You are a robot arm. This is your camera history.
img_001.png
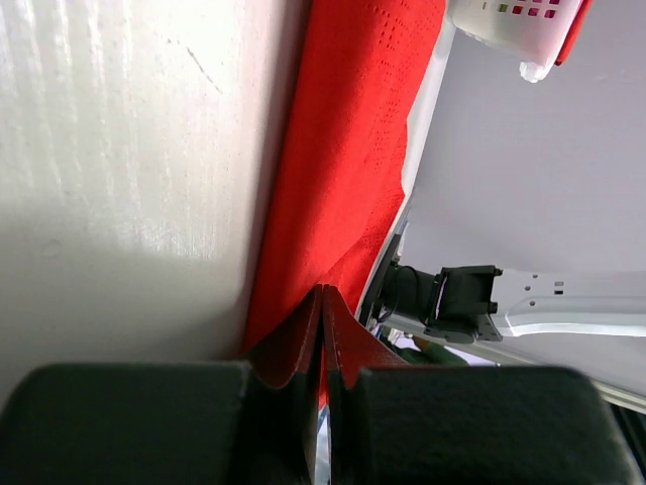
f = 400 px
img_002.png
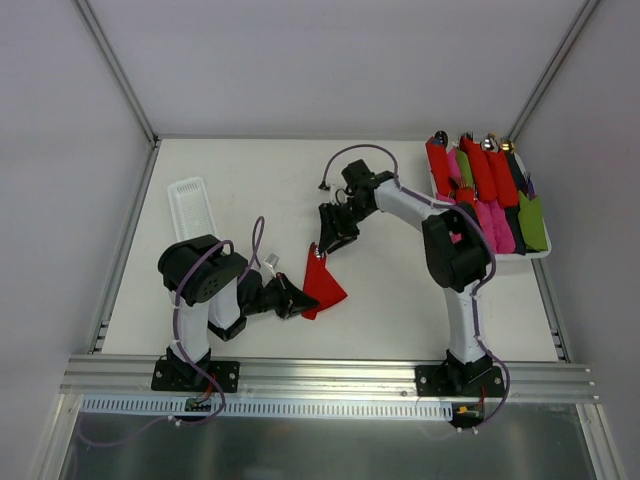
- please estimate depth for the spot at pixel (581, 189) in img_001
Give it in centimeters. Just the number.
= 66.8
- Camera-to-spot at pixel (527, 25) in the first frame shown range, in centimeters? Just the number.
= 36.8
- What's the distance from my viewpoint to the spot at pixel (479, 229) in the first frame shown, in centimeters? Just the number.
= 75.2
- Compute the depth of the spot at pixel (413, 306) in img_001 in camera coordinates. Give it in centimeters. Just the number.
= 47.6
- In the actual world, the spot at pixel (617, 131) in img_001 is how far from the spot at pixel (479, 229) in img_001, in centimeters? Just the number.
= 26.0
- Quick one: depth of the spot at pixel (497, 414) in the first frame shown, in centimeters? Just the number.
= 3.1
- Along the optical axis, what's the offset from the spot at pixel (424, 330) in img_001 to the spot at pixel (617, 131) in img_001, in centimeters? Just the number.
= 13.9
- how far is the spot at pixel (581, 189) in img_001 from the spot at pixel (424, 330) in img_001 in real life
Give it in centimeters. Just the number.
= 41.8
